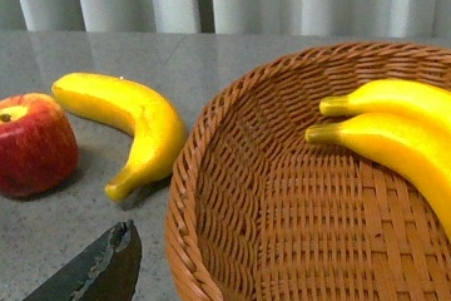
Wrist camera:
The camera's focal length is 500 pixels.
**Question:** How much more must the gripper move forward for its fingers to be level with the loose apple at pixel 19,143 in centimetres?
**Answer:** 20.1

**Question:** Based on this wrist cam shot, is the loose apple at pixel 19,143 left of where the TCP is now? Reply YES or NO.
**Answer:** YES.

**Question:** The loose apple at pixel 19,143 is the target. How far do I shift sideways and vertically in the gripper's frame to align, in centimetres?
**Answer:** left 18.6, down 11.0

